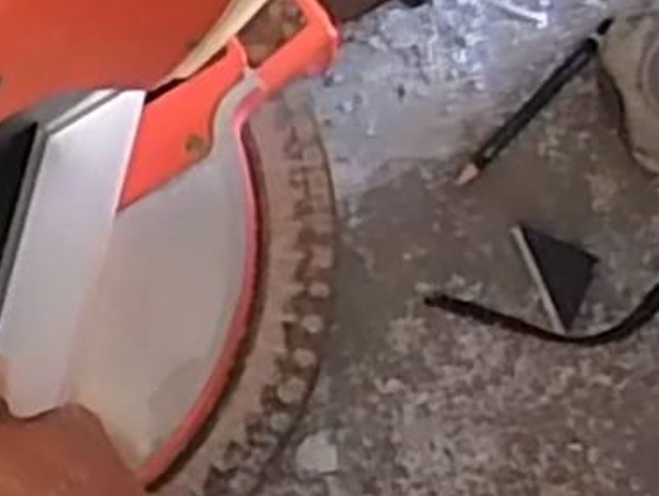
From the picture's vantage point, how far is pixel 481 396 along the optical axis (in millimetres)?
602

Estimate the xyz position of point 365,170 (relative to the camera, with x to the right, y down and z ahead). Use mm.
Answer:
(17, -36, 619)

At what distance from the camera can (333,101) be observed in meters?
0.62

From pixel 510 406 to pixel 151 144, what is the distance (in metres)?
0.20

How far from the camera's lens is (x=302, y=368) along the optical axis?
0.55 metres

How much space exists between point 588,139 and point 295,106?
148mm

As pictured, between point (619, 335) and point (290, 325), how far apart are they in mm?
155

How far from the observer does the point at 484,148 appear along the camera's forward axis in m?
0.62

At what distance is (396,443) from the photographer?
0.60 metres

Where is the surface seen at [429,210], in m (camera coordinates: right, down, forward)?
(0.046, -0.017, 0.618)

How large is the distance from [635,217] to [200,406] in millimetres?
223

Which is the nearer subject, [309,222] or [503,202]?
[309,222]

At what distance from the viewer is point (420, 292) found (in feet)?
2.00

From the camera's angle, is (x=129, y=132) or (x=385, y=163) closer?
(x=129, y=132)

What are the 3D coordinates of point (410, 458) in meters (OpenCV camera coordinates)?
(0.036, 0.094, 0.596)

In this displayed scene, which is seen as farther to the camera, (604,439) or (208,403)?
(604,439)

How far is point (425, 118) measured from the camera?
2.052ft

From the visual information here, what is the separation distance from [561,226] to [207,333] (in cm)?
18.1

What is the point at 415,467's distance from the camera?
59.5cm

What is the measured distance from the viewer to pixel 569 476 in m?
0.60

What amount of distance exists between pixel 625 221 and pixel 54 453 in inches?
11.92
